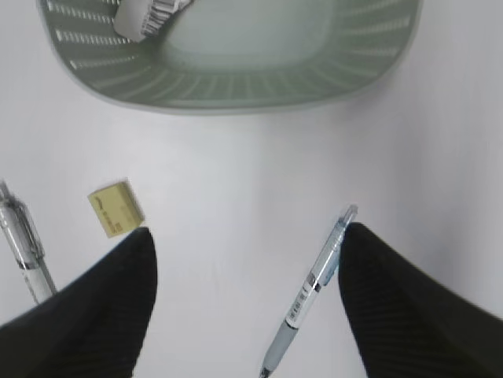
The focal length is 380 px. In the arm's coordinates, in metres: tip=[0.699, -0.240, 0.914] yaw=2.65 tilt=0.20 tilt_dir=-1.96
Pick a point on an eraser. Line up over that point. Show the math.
Eraser: at (119, 213)
Spot straight below the gripper: (249, 167)
Gap right in the image ≈ -0.082 m
Gap up in the image ≈ -0.027 m
Image right, in the arm's axes = (cos(yaw), sin(yaw)) = (cos(2.65), sin(2.65)) = (-0.882, 0.472)
Image up, in the arm's axes = (-sin(yaw), cos(yaw)) = (-0.472, -0.882)
Move = gap right × image right + gap up × image up = -0.082 × (-0.882, 0.472) + (-0.027) × (-0.472, -0.882) = (0.085, -0.015) m
New position = tip + move = (0.699, -0.240) + (0.085, -0.015) = (0.784, -0.255) m
Length of the move = √(0.085² + (-0.015)²) = 0.086 m
Lined up to begin with (within 0.02 m)? 0.086 ≥ 0.02, so no
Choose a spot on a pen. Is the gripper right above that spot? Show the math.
Pen: at (16, 224)
Spot straight below the gripper: (249, 167)
Gap right in the image ≈ -0.149 m
Gap up in the image ≈ -0.035 m
Image right, in the arm's axes = (cos(yaw), sin(yaw)) = (cos(2.65), sin(2.65)) = (-0.882, 0.472)
Image up, in the arm's axes = (-sin(yaw), cos(yaw)) = (-0.472, -0.882)
Move = gap right × image right + gap up × image up = -0.149 × (-0.882, 0.472) + (-0.035) × (-0.472, -0.882) = (0.148, -0.039) m
New position = tip + move = (0.699, -0.240) + (0.148, -0.039) = (0.847, -0.279) m
Length of the move = √(0.148² + (-0.039)²) = 0.153 m
Lined up (within 0.02 m)? 0.153 ≥ 0.02, so no
